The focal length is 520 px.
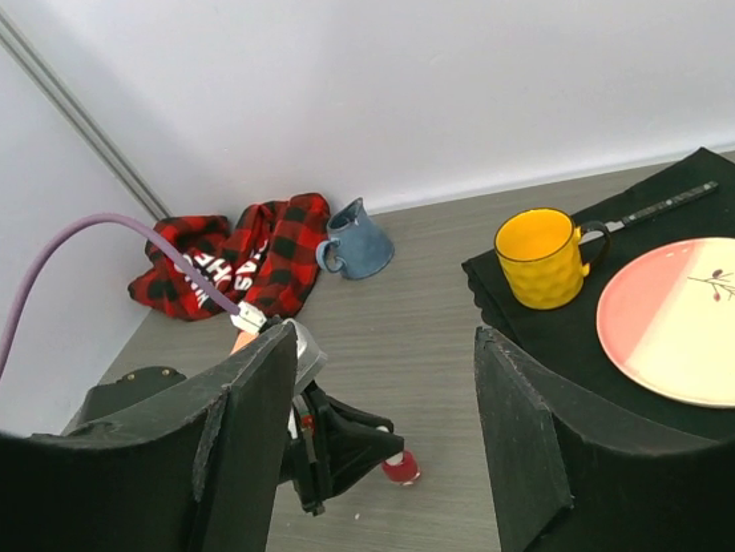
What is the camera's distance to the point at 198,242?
0.966m

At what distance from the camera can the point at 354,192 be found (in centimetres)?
94.0

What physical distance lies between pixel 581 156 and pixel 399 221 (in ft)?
0.978

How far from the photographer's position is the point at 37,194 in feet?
3.028

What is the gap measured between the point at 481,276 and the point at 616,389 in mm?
231

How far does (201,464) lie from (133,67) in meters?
0.965

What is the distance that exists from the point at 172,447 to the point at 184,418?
0.013 metres

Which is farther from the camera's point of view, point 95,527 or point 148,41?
point 148,41

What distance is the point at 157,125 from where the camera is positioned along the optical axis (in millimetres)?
967

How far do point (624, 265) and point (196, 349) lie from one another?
64.6cm

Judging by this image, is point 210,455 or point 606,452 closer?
point 606,452

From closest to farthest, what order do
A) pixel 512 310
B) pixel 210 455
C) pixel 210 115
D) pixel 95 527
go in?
pixel 95 527 < pixel 210 455 < pixel 512 310 < pixel 210 115

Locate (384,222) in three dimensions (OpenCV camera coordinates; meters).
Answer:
(0.030, -0.090, 0.880)

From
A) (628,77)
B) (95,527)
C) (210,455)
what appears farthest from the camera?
(628,77)

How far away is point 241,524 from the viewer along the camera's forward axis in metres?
0.101

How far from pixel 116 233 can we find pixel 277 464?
103.5 cm

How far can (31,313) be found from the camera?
896 mm

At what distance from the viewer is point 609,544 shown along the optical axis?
0.061 meters

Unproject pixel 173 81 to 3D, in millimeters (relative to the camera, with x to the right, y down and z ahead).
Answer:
(-325, -326, 886)

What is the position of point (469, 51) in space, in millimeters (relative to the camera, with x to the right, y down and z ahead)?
(139, -305, 700)

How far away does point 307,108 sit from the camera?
84.4 centimetres

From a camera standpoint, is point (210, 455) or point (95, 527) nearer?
point (95, 527)

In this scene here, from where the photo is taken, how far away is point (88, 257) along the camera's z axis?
0.990 m
